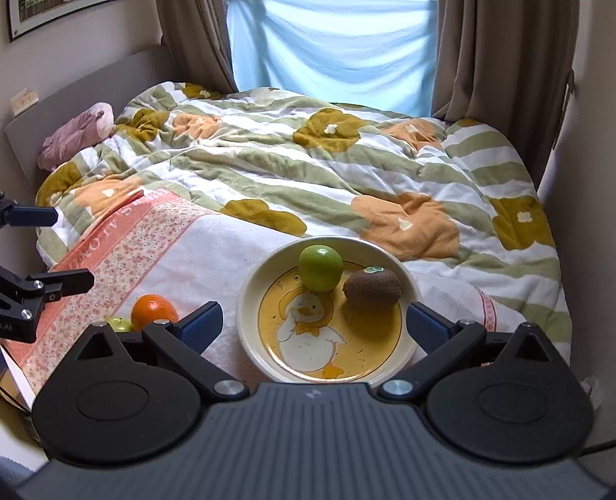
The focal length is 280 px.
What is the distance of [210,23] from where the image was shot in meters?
1.16

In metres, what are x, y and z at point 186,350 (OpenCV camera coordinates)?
(-0.036, 0.032, 0.072)

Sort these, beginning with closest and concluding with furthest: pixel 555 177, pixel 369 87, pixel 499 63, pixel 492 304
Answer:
pixel 492 304 < pixel 499 63 < pixel 555 177 < pixel 369 87

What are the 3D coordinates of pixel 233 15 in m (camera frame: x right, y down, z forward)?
(-0.457, -1.293, 1.260)

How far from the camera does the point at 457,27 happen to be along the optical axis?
2.514ft

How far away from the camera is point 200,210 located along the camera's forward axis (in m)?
0.50

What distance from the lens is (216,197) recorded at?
806mm

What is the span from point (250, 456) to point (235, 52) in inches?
73.41

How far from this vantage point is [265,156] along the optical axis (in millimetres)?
888

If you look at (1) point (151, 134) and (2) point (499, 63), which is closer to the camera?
(2) point (499, 63)

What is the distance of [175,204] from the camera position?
1.653 feet

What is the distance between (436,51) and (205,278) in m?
1.39

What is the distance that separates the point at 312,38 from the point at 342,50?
173 mm

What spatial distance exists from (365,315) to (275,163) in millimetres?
664

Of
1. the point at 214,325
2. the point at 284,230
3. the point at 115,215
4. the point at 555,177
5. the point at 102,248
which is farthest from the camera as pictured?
the point at 555,177

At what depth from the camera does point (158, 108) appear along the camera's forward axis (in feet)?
3.85

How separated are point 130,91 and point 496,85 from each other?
5.659 feet

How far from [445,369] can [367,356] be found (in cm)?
23.5

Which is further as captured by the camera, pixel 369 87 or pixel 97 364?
pixel 369 87

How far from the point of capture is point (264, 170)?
872mm

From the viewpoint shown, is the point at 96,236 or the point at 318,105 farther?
the point at 318,105

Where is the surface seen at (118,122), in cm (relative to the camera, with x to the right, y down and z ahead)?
(-93.8, -55.7, 108.5)

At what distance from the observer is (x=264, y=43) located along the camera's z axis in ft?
4.42
